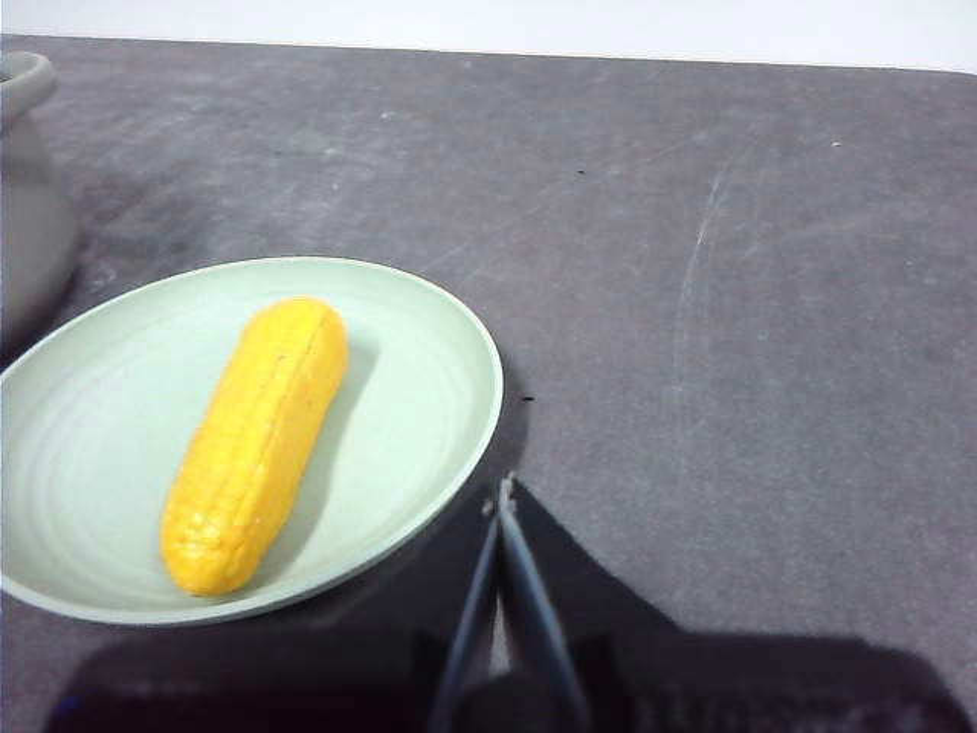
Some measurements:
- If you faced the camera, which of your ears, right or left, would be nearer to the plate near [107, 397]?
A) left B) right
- B) right
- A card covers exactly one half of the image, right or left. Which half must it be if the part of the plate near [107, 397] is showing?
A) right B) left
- A) right
